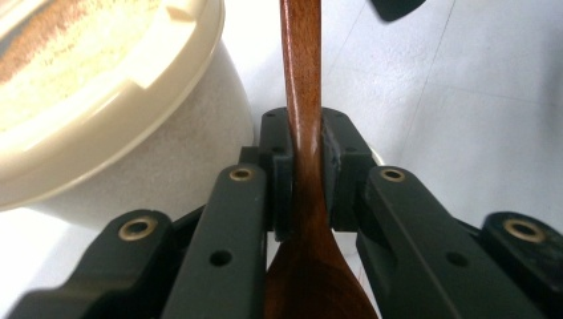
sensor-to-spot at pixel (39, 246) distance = 0.275 m
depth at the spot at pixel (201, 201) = 0.208 m
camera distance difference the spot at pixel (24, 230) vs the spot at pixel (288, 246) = 0.187 m
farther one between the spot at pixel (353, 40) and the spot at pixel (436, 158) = the spot at pixel (353, 40)
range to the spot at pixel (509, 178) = 0.209 m
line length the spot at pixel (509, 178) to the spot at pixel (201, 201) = 0.225 m
